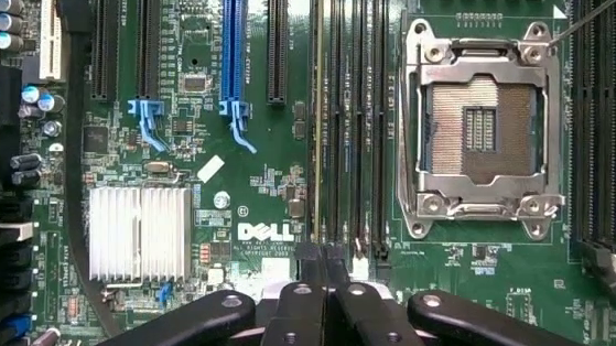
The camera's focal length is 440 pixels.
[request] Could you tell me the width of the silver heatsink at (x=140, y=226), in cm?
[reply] approx. 4.5 cm
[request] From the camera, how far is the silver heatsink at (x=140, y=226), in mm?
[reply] approx. 199 mm
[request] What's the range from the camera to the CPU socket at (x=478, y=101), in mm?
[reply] approx. 203 mm
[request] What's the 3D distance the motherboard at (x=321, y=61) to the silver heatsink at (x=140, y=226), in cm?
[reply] approx. 11.3 cm
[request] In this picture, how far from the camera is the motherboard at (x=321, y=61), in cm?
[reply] approx. 20.4 cm
